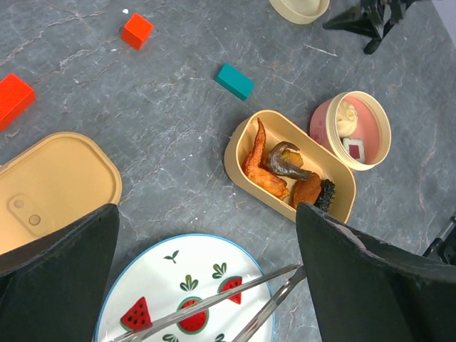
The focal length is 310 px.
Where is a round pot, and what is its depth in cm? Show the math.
Location: (318, 132)
Edge pixels: (323, 102), (387, 154)
Apparent span = sqrt((387 - 323)^2 + (154 - 102)^2) = 82 px
Physical span: about 12.3 cm
Depth = focal length * physical span / apparent span = 310 * 12.3 / 82 = 46.5 cm
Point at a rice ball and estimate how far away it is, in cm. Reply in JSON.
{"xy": [346, 117], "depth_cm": 44.5}
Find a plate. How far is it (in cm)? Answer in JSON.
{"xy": [202, 263], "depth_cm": 35.9}
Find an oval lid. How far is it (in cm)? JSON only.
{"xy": [18, 199], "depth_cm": 29.5}
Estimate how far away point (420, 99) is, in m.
0.589
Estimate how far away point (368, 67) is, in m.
0.539
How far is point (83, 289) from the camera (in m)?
0.106
